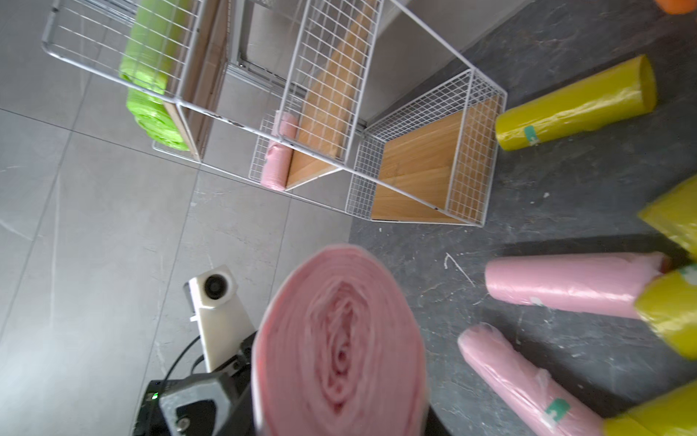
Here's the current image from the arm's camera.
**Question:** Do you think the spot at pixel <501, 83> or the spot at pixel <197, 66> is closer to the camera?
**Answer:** spot at pixel <197, 66>

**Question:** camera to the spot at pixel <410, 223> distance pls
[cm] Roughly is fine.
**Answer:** 52

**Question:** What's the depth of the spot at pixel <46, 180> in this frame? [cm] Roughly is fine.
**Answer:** 48

